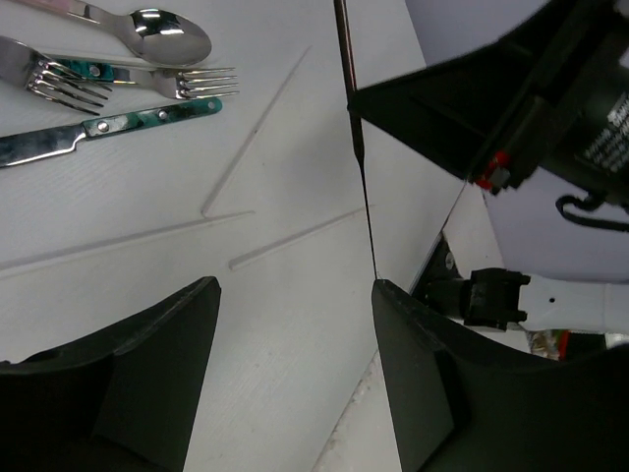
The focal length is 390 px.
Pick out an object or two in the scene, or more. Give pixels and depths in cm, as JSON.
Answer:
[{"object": "pink-handled spoon", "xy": [162, 34], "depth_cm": 27.7}, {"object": "green-handled knife", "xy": [108, 130], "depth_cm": 26.6}]

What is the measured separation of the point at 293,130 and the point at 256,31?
98mm

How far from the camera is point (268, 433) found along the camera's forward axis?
372 millimetres

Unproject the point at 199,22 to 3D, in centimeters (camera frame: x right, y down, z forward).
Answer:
(-9.4, -18.6, 32.1)

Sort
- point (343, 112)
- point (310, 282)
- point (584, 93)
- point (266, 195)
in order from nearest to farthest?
1. point (584, 93)
2. point (266, 195)
3. point (310, 282)
4. point (343, 112)

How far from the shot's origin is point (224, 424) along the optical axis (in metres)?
0.335

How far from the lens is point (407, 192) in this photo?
1.861 feet

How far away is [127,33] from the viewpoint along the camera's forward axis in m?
0.272

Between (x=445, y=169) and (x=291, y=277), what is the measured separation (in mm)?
225

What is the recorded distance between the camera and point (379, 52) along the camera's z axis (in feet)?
1.695

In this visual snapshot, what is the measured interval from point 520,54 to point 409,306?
14.4 centimetres

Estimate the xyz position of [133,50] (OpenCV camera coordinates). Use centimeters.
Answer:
(-12.9, -13.9, 27.6)

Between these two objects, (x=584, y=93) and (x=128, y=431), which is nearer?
(x=128, y=431)

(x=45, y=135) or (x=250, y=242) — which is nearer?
(x=45, y=135)

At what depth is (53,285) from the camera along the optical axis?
0.800 feet

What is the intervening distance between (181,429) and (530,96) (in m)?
0.194

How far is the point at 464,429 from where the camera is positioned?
6.6cm

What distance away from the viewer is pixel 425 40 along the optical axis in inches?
24.58
